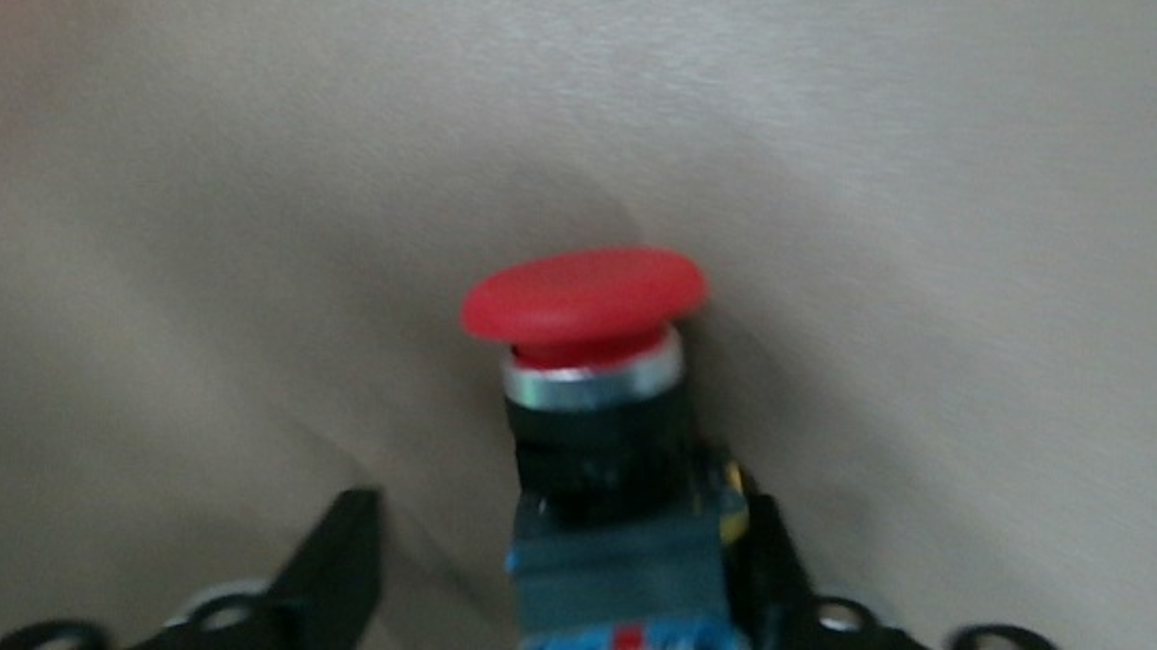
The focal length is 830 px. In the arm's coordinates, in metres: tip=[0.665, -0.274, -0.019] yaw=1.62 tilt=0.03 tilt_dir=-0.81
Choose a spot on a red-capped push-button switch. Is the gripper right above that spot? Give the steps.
Red-capped push-button switch: pixel (584, 423)
Where the gripper would land: (555, 528)
Offset right in the picture ~ 0.009 m
Offset up in the picture ~ 0.036 m
Picture right, in the arm's axes = (cos(yaw), sin(yaw)) = (cos(1.62), sin(1.62)) = (-0.049, 0.999)
Picture up, in the arm's axes = (-sin(yaw), cos(yaw)) = (-0.999, -0.049)
Move = offset right * picture right + offset up * picture up = 0.009 * (-0.049, 0.999) + 0.036 * (-0.999, -0.049) = (-0.036, 0.007) m
New position = tip + move = (0.665, -0.274) + (-0.036, 0.007) = (0.629, -0.267) m
Distance to move = sqrt((-0.036)**2 + 0.007**2) = 0.037 m
Lined up (within 0.02 m)? 0.037 >= 0.02, so no
